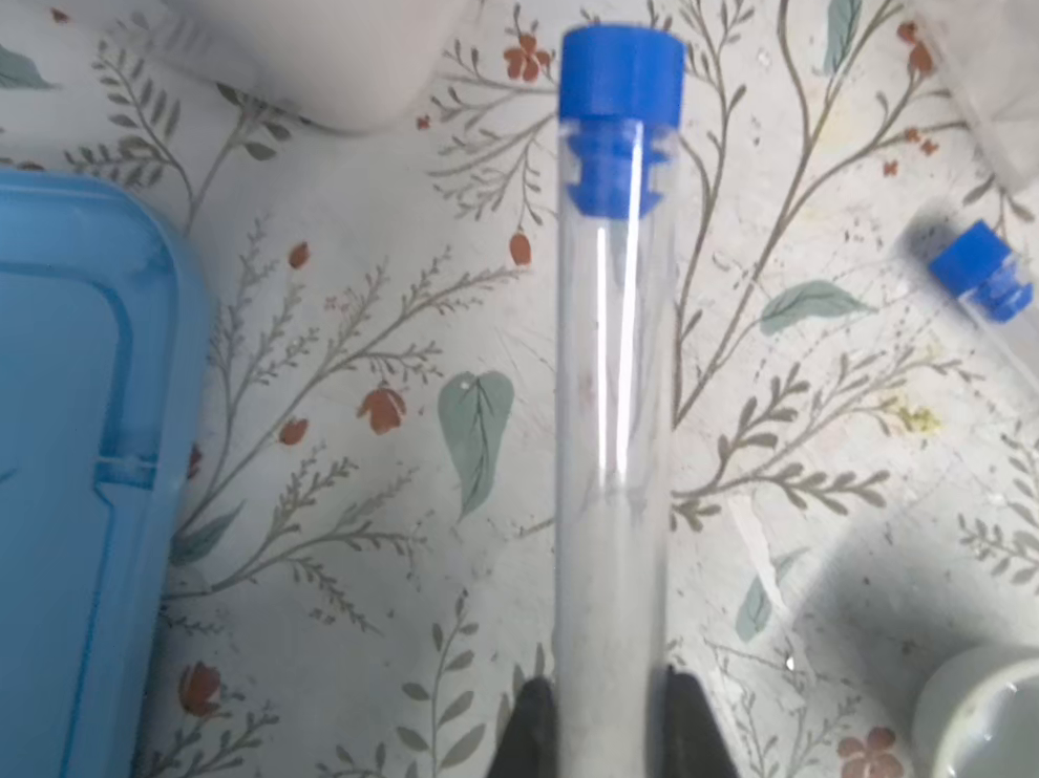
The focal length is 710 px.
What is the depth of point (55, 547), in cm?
18.0
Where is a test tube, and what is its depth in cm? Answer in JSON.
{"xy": [621, 66], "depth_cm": 8.1}
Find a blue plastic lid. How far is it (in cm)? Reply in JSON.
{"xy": [972, 267], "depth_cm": 16.0}
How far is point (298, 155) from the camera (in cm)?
19.8
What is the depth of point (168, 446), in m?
0.170
